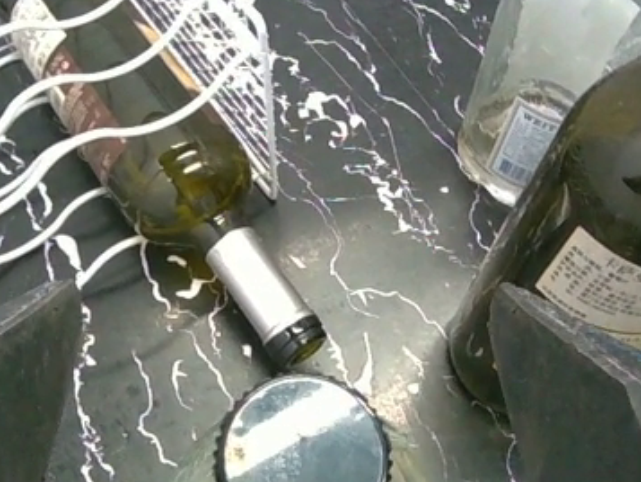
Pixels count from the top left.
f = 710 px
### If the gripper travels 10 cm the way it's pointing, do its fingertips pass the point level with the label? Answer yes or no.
no

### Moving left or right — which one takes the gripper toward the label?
right

